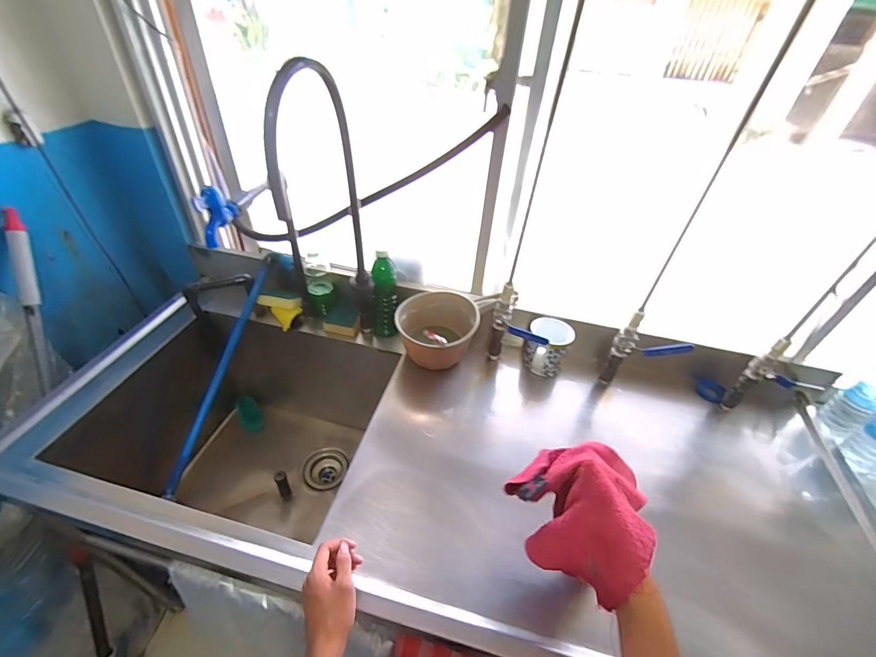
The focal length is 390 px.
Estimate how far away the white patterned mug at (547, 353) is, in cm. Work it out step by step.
Opposite edges: (557, 318), (536, 375)
Real span ≈ 13.2 cm
Span in pixels = √((557 − 536)² + (375 − 318)²) = 61 px
Distance from the camera = focal length × real span ÷ span in pixels = 390 × 13.2 ÷ 61 = 84.4 cm
